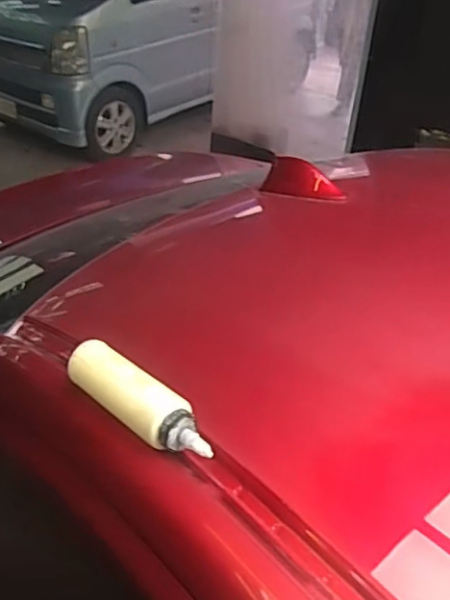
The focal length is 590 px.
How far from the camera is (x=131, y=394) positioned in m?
0.567

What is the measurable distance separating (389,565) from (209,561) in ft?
1.117

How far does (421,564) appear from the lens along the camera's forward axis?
2.469ft

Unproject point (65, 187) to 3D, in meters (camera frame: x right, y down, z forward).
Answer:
(-0.613, -0.431, 2.213)

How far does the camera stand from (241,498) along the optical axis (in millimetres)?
541

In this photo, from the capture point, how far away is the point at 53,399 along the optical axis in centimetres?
67.9

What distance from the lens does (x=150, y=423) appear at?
0.554 metres

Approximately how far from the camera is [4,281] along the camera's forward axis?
1.014m

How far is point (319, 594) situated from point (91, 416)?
296 mm

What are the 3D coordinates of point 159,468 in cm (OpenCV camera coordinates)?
(-6.6, 16.7, 57.5)

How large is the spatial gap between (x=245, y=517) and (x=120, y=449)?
15.2 cm

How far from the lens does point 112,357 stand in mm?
624

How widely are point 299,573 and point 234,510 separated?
7.9cm

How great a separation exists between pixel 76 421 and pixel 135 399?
0.122m

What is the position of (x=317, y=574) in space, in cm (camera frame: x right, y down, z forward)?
(7.3, 22.1, 47.8)

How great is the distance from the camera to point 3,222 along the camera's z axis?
199.1cm

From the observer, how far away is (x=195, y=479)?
1.836 feet
